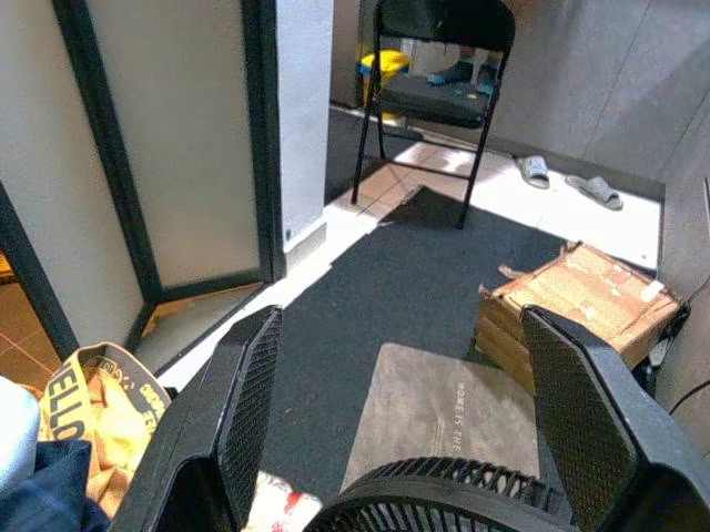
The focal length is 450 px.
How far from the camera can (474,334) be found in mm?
1096

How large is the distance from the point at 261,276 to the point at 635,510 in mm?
1192

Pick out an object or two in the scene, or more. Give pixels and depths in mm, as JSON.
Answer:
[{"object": "black fan", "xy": [444, 492], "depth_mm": 266}]

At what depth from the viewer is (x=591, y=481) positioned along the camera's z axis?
0.254 feet

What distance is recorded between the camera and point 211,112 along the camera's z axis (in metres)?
0.92

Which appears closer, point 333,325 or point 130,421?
point 130,421

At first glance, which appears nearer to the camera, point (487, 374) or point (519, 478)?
point (519, 478)

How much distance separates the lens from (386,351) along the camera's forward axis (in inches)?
42.22

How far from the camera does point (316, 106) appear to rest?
108.7 cm

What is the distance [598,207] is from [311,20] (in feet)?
4.12

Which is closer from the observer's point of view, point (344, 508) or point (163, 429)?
point (163, 429)

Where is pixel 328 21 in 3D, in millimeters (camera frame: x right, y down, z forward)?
(-62, -543, 1001)

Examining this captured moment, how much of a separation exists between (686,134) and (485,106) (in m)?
0.77

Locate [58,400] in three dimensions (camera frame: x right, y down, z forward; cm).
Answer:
(-21.4, 9.8, 32.1)

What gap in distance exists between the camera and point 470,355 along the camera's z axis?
1083 millimetres

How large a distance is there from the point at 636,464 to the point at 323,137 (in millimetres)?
1159

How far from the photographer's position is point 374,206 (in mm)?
1563

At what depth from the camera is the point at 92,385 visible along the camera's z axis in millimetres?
348
